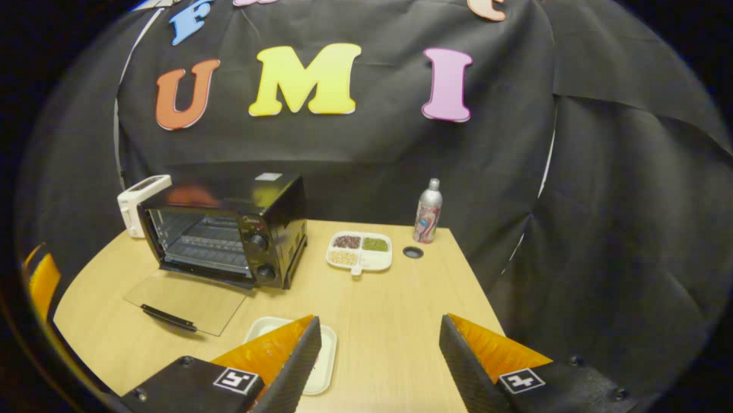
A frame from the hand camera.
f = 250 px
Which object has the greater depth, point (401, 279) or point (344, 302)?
point (401, 279)
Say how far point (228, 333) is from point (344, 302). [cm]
around 23.8 cm
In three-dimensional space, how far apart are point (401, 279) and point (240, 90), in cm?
around 81.7 cm
